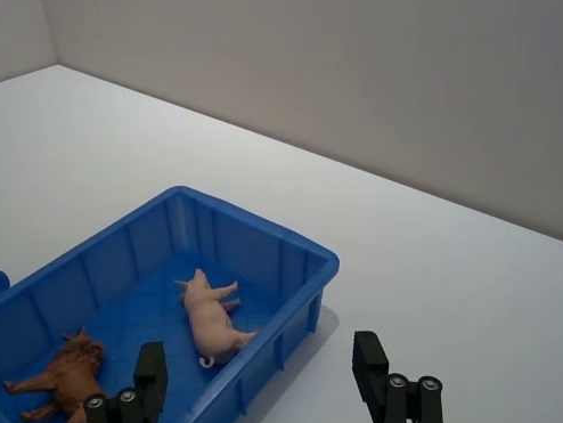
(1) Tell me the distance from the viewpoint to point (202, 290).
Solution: ~37.1 centimeters
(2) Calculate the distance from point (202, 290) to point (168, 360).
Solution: ~6.3 centimeters
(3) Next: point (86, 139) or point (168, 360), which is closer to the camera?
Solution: point (168, 360)
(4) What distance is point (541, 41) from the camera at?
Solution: ~42.2 centimeters
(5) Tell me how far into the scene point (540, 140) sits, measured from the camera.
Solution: ~45.9 centimeters
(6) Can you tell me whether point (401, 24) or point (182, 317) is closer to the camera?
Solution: point (182, 317)
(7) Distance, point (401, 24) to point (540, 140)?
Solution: ~18.1 centimeters
